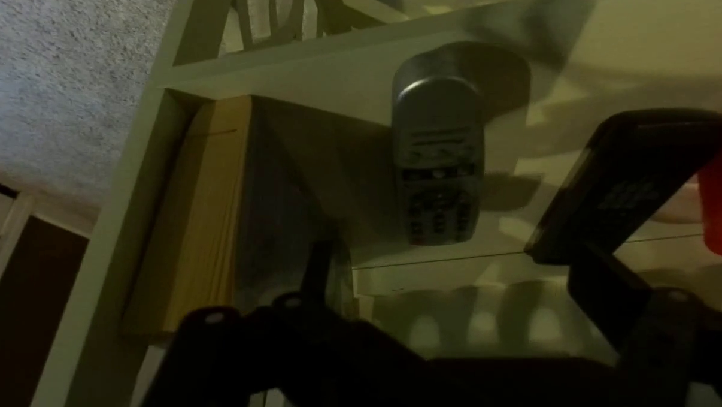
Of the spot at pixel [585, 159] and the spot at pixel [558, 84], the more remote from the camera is the spot at pixel [585, 159].
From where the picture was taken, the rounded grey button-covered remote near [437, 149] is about twenty centimetres away.
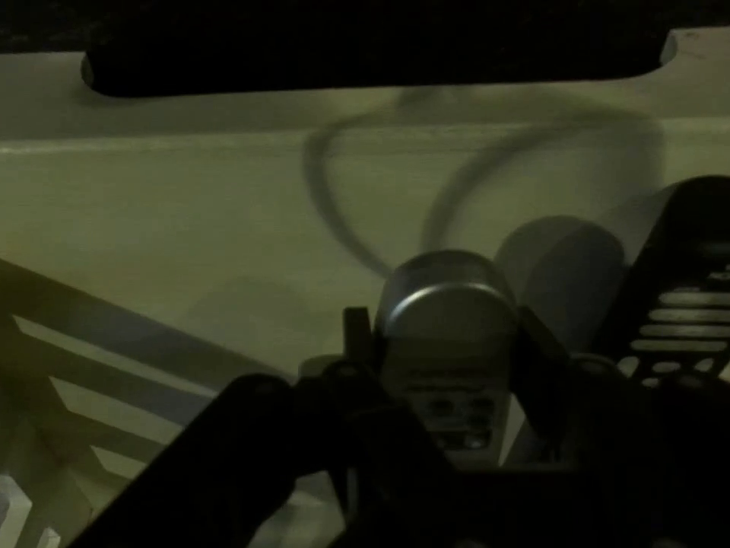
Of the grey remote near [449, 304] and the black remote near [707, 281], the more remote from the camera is the black remote.
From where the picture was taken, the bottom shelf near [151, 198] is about twenty centimetres away.
